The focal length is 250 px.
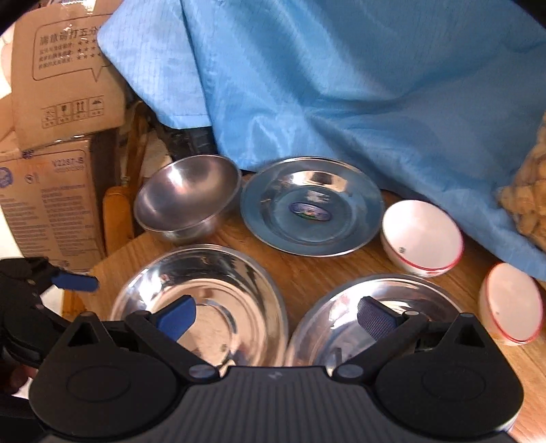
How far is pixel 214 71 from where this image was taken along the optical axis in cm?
22.1

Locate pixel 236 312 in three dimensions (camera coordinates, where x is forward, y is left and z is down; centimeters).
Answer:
(20.4, 3.3, 6.7)

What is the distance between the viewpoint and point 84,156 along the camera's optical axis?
26.6 centimetres

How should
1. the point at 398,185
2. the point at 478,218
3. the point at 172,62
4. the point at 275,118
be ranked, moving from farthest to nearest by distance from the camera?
1. the point at 275,118
2. the point at 398,185
3. the point at 172,62
4. the point at 478,218

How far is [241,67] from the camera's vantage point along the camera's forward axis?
0.779ft

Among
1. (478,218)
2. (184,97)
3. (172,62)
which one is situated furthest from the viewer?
(184,97)

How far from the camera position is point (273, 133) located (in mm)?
312

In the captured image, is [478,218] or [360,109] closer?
[478,218]

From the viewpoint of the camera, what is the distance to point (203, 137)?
0.976 feet

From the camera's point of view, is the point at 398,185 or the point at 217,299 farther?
the point at 398,185

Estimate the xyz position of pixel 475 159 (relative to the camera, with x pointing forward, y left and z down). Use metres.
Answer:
(0.203, -0.214, -0.078)

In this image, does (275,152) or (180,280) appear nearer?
(180,280)

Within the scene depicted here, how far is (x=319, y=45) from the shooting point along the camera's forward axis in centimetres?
22.3

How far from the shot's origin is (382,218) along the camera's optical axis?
238mm

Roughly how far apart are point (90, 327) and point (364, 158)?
0.291 metres

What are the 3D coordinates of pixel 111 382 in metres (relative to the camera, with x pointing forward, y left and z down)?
(0.042, 0.039, 0.035)

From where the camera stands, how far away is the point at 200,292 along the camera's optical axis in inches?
8.53

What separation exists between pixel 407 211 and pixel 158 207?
0.270 m

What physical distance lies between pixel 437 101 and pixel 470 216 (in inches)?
5.36

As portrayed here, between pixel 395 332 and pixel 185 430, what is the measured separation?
0.224 ft

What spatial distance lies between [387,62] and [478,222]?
18.7cm

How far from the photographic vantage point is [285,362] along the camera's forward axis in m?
0.158

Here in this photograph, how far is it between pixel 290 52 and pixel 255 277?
0.234 metres
